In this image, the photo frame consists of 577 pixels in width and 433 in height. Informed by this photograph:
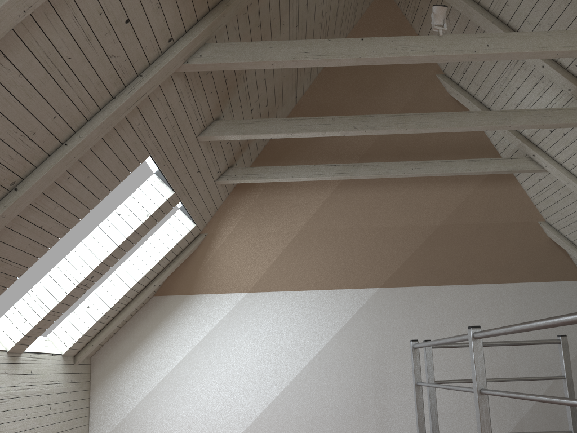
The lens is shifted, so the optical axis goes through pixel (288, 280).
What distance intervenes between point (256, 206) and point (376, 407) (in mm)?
1700

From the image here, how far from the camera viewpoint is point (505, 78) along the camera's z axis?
2.79 meters

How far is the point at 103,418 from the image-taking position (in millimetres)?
3637

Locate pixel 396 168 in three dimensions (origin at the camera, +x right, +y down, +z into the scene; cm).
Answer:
(68, -70, 309)

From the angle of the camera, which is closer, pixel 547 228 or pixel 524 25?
pixel 524 25

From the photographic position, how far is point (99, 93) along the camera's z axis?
1.73 m

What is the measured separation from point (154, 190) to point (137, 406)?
1725 mm

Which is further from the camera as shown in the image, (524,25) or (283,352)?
(283,352)

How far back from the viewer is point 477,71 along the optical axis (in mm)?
2902

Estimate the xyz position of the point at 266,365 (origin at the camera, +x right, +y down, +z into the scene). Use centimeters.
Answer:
(-17, 63, 370)

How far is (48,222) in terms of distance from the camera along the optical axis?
2050 mm

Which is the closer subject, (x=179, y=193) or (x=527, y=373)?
(x=179, y=193)

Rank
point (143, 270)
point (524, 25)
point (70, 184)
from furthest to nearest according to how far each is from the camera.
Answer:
point (143, 270) > point (524, 25) > point (70, 184)

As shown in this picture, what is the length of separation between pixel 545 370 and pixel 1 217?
3613mm

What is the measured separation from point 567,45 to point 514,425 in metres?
2.66

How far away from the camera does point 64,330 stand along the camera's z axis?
3265 mm

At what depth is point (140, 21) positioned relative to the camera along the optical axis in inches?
64.1

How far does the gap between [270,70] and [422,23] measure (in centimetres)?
103

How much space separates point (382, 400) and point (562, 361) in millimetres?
1518

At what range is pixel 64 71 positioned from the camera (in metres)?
1.54

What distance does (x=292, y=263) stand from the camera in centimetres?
369

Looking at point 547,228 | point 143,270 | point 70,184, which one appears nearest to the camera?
point 70,184

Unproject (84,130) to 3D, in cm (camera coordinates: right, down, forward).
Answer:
(-73, -54, 178)
